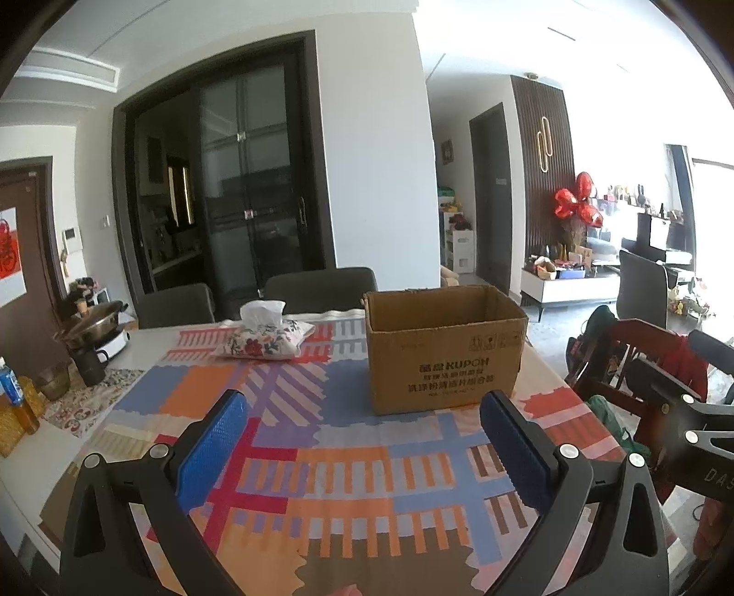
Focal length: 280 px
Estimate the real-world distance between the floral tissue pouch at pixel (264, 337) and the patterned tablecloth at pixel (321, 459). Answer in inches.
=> 12.7 in.
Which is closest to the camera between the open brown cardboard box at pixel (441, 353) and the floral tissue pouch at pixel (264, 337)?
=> The open brown cardboard box.
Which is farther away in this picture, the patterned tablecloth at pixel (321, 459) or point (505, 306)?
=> Point (505, 306).
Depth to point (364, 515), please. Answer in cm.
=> 25.5 cm.
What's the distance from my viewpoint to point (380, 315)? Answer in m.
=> 0.495 m.
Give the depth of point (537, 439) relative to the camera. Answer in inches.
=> 2.7 in.
